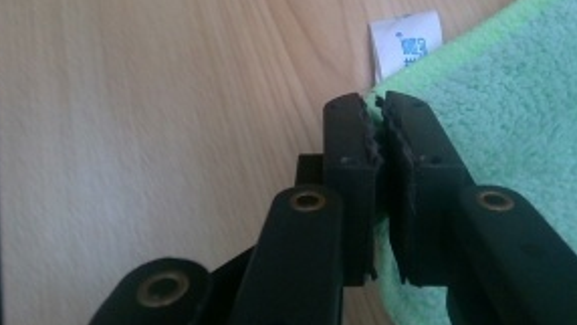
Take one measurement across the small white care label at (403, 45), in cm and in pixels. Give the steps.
True size ≈ 1.9 cm
Endpoints: (373, 51), (440, 40)
Size in the image = √((440 − 373)² + (51 − 40)²) = 68 px
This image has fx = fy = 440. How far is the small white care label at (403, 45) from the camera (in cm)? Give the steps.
Distance = focal length × true size / size in the image = 440 × 1.9 / 68 = 12.3 cm
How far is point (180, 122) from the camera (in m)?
0.123
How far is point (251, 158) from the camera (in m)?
0.119
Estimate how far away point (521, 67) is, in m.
0.105
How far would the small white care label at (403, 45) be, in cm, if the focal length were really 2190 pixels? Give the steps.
Distance = focal length × true size / size in the image = 2190 × 1.9 / 68 = 61.2 cm
